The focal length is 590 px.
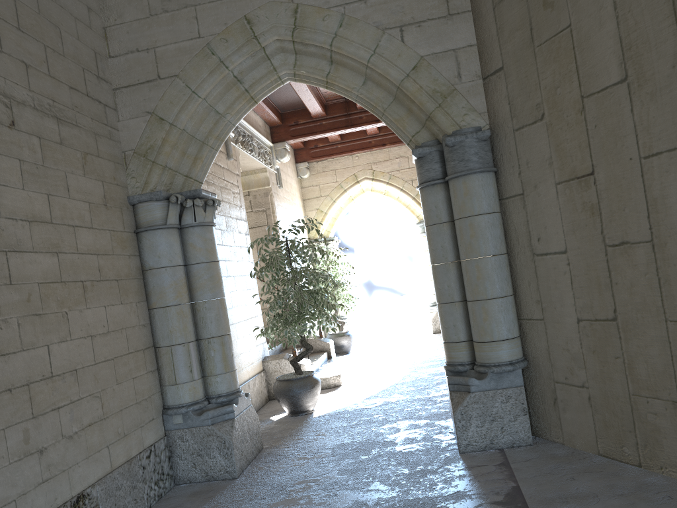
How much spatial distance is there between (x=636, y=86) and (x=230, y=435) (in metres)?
2.72

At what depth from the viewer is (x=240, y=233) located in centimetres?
564

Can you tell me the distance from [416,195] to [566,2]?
6.35 metres

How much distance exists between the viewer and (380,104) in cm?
343

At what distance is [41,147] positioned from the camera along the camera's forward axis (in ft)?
8.90

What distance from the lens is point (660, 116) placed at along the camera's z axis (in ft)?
7.57

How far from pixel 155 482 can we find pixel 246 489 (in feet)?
1.68

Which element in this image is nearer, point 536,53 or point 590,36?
point 590,36

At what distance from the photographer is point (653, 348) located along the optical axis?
2.50 m

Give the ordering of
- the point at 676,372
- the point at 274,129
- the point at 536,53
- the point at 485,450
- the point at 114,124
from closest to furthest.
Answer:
1. the point at 676,372
2. the point at 536,53
3. the point at 485,450
4. the point at 114,124
5. the point at 274,129

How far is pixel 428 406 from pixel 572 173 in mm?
2251

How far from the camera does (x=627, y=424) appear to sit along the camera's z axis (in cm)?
270

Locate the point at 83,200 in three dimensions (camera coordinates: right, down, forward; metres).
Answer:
(-1.30, -0.42, 3.00)

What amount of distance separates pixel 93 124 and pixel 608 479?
10.3 feet

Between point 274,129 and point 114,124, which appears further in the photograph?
point 274,129

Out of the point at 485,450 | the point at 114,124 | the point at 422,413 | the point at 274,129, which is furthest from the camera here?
the point at 274,129

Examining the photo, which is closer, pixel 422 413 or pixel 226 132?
pixel 226 132

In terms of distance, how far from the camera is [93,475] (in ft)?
8.92

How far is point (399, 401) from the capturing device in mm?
4774

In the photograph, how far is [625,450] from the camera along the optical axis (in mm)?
2731

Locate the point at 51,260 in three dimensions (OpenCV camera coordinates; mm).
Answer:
(-1302, -95, 2660)

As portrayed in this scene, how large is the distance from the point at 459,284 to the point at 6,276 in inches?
89.6

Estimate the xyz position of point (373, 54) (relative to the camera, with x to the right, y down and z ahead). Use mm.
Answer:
(198, -1271, 3284)
